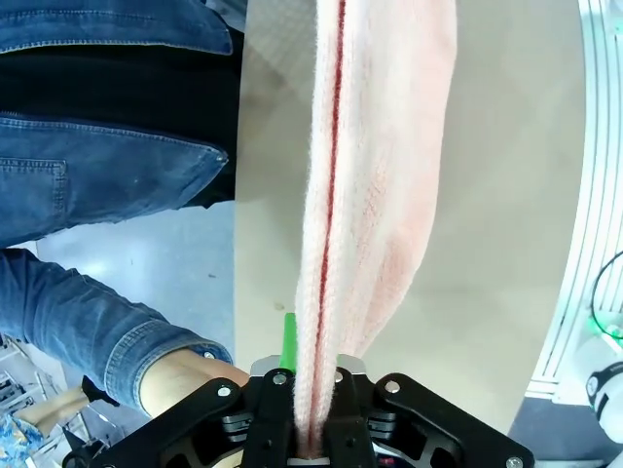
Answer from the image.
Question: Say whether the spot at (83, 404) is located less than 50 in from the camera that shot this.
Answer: no

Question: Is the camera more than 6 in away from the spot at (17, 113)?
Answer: yes

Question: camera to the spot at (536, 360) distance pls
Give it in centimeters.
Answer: 51 cm

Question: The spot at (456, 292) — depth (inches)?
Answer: 21 in

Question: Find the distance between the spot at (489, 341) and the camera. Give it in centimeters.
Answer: 54 cm

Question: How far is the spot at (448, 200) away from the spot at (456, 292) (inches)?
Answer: 6 in

